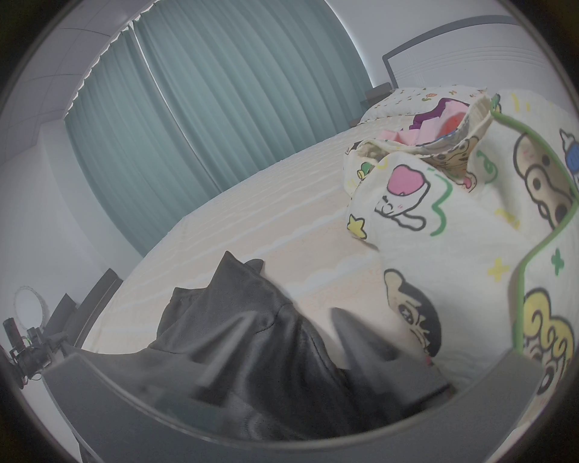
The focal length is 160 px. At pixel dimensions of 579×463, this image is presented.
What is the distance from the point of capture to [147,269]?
0.437 meters

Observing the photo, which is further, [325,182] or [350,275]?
[325,182]

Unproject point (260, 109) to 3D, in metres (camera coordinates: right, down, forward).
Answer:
(-0.235, -0.988, 1.055)

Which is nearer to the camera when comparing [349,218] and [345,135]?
[349,218]

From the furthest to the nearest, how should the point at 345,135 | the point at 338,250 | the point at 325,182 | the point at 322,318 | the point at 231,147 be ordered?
the point at 231,147
the point at 345,135
the point at 325,182
the point at 338,250
the point at 322,318

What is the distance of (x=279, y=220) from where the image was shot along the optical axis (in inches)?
9.61

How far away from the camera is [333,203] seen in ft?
0.696

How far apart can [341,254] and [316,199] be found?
0.436 ft

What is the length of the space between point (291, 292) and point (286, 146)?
4.476 feet

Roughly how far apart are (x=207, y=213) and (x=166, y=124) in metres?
1.174

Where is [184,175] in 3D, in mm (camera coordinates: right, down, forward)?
(-981, -530, 1248)

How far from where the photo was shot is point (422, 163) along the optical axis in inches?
2.67

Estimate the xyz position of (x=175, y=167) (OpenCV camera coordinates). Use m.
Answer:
(-1.062, -0.599, 1.192)

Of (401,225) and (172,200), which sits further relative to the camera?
(172,200)

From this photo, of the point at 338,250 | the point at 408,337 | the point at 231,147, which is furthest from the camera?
the point at 231,147

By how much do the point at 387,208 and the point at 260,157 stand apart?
1383 millimetres

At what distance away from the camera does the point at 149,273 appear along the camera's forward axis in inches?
14.94

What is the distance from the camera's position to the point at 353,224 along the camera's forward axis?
12.5 cm

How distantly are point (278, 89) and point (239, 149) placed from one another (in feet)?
1.972

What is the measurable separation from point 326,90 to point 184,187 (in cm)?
155.3

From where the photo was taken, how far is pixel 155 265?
1.354 feet

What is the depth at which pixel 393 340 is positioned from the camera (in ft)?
0.217

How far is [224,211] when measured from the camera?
478 mm
